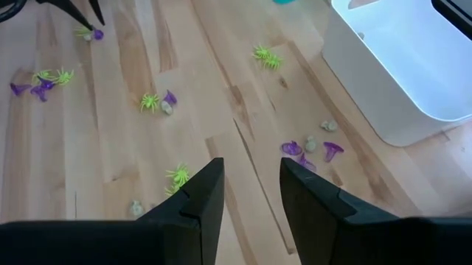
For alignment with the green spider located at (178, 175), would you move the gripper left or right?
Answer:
Left, judging by the image.
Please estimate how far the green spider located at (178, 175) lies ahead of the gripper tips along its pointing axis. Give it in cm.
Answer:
The green spider located at (178, 175) is 14.7cm ahead.
